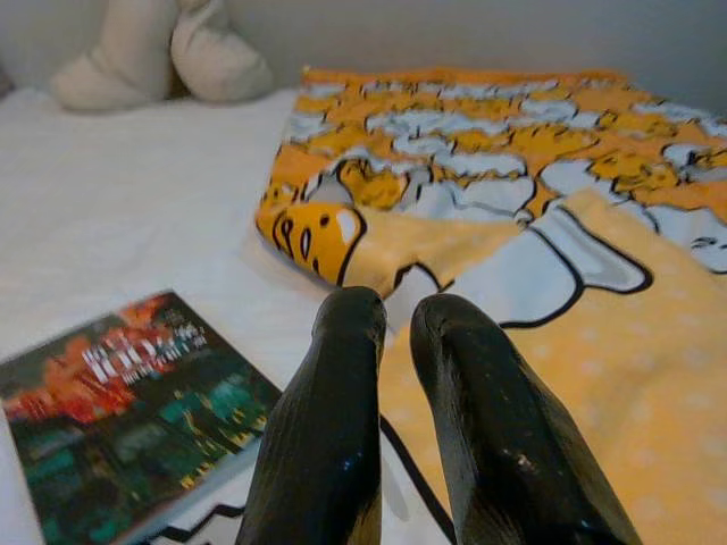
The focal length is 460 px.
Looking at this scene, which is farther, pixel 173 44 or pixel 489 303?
pixel 173 44

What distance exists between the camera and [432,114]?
2.855ft

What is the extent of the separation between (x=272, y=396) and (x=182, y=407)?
5.7cm

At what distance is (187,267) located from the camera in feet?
1.525

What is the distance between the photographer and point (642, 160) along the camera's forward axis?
2.086ft

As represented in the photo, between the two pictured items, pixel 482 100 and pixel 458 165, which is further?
pixel 482 100

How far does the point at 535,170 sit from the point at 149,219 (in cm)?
50.4

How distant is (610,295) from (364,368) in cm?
27.5

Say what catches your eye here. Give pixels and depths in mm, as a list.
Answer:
- book (119, 416): 292 mm

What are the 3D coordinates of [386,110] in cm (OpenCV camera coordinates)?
(4.7, -31.1, 89.9)

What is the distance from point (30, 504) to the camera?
0.254 meters

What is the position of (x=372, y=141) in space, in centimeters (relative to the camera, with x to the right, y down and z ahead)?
(1.5, -20.8, 74.6)

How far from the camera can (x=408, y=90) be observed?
3.393ft

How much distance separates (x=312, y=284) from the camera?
42.6 centimetres

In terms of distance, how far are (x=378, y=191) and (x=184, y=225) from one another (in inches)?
9.28

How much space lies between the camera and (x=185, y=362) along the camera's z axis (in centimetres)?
33.4

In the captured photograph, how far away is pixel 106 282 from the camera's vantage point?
0.448 metres
